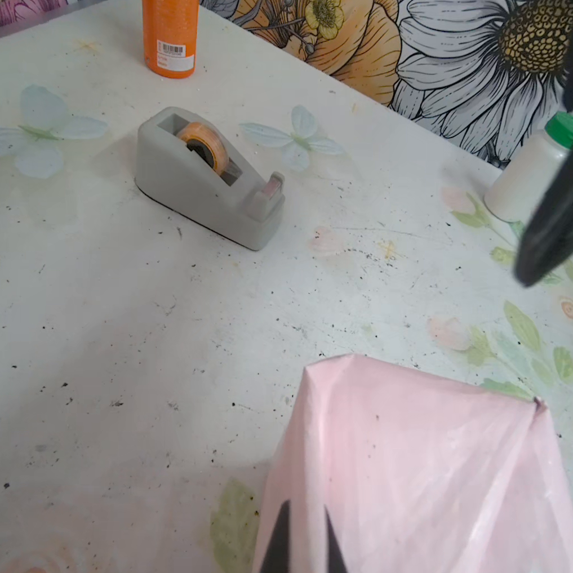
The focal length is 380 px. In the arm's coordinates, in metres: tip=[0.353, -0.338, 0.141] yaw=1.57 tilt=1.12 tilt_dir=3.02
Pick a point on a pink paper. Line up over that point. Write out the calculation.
Pink paper: at (428, 462)
Spot straight below the gripper: (237, 570)
Gap right in the picture: about 0.036 m
Gap up in the picture: about 0.015 m
Picture right, in the arm's axes = (cos(yaw), sin(yaw)) = (cos(1.57), sin(1.57)) = (0.001, 1.000)
Picture up, in the arm's axes = (-sin(yaw), cos(yaw)) = (-1.000, 0.001)
Move = gap right * picture right + gap up * picture up = 0.036 * (0.001, 1.000) + 0.015 * (-1.000, 0.001) = (-0.015, 0.036) m
New position = tip + move = (0.353, -0.338) + (-0.015, 0.036) = (0.338, -0.302) m
Length of the move = sqrt((-0.015)^2 + 0.036^2) = 0.039 m
Already lined up (within 0.02 m)? 0.039 >= 0.02, so no
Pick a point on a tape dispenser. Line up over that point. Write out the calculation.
Tape dispenser: at (195, 173)
Spot straight below the gripper: (237, 570)
Gap right in the picture: about -0.059 m
Gap up in the picture: about 0.228 m
Picture right, in the arm's axes = (cos(yaw), sin(yaw)) = (cos(1.57), sin(1.57)) = (0.001, 1.000)
Picture up, in the arm's axes = (-sin(yaw), cos(yaw)) = (-1.000, 0.001)
Move = gap right * picture right + gap up * picture up = -0.059 * (0.001, 1.000) + 0.228 * (-1.000, 0.001) = (-0.228, -0.059) m
New position = tip + move = (0.353, -0.338) + (-0.228, -0.059) = (0.125, -0.397) m
Length of the move = sqrt((-0.228)^2 + (-0.059)^2) = 0.236 m
Already lined up (within 0.02 m)? 0.236 >= 0.02, so no
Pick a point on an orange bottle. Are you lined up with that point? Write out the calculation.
Orange bottle: at (161, 56)
Spot straight below the gripper: (237, 570)
Gap right in the picture: about -0.122 m
Gap up in the picture: about 0.413 m
Picture right, in the arm's axes = (cos(yaw), sin(yaw)) = (cos(1.57), sin(1.57)) = (0.001, 1.000)
Picture up, in the arm's axes = (-sin(yaw), cos(yaw)) = (-1.000, 0.001)
Move = gap right * picture right + gap up * picture up = -0.122 * (0.001, 1.000) + 0.413 * (-1.000, 0.001) = (-0.413, -0.122) m
New position = tip + move = (0.353, -0.338) + (-0.413, -0.122) = (-0.060, -0.460) m
Length of the move = sqrt((-0.413)^2 + (-0.122)^2) = 0.431 m
Lined up (within 0.02 m)? 0.431 >= 0.02, so no
